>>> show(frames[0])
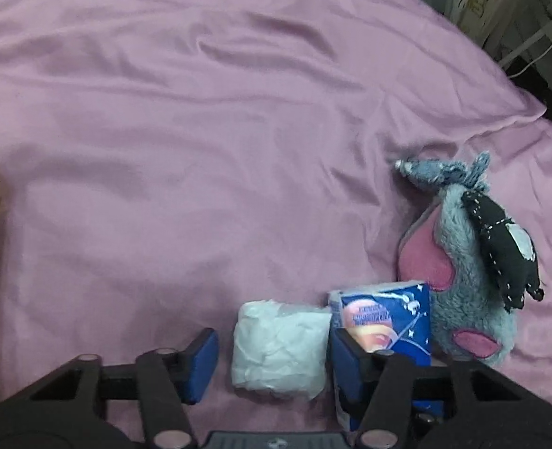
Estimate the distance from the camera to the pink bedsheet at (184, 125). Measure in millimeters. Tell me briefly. The depth of the pink bedsheet at (184, 125) is 187 millimeters.
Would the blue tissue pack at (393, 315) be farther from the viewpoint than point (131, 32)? no
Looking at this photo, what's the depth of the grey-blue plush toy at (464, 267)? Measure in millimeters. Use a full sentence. The depth of the grey-blue plush toy at (464, 267) is 153 millimeters.
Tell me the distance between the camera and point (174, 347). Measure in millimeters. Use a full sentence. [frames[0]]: The estimated depth of point (174, 347) from the camera is 149 millimeters.
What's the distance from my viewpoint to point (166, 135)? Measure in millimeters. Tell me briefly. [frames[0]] The z-distance from the camera to point (166, 135) is 182 millimeters.
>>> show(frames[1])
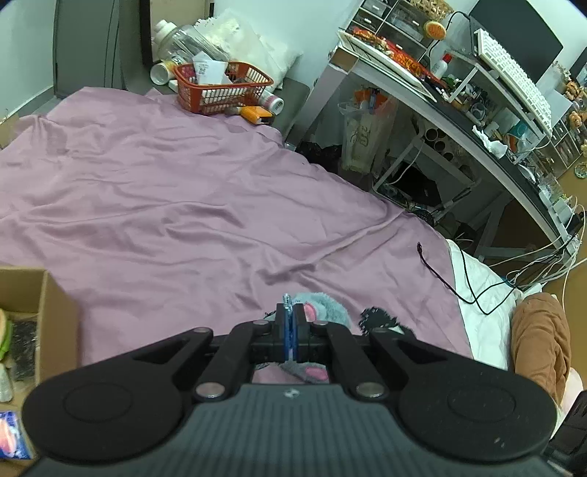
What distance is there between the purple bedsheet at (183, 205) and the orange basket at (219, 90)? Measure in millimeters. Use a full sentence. The distance from the purple bedsheet at (183, 205) to the orange basket at (219, 90) is 290 millimeters.
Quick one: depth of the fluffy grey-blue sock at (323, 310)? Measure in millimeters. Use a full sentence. From the look of it, the fluffy grey-blue sock at (323, 310) is 284 millimeters from the camera.
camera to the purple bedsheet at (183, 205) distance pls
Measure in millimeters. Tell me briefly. The purple bedsheet at (183, 205) sits 341 millimeters from the camera.
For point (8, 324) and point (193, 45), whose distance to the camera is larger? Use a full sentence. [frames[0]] Seen from the camera, of point (8, 324) and point (193, 45) the further one is point (193, 45).
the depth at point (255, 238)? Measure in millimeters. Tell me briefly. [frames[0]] The distance between the lens and point (255, 238) is 177 millimeters.
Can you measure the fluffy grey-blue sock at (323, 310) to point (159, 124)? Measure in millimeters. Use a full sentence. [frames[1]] The estimated distance from point (159, 124) to the fluffy grey-blue sock at (323, 310) is 411 millimeters.
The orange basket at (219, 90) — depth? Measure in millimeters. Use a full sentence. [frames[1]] The picture puts the orange basket at (219, 90) at a depth of 473 millimeters.
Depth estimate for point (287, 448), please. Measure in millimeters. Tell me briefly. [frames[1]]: The z-distance from the camera to point (287, 448) is 42 millimeters.
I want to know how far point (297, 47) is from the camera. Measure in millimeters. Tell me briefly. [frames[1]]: Along the camera's viewing axis, point (297, 47) is 731 millimeters out.
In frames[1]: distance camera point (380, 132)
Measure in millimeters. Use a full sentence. Seen from the camera, point (380, 132) lies at a depth of 733 millimeters.
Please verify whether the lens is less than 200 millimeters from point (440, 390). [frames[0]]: yes
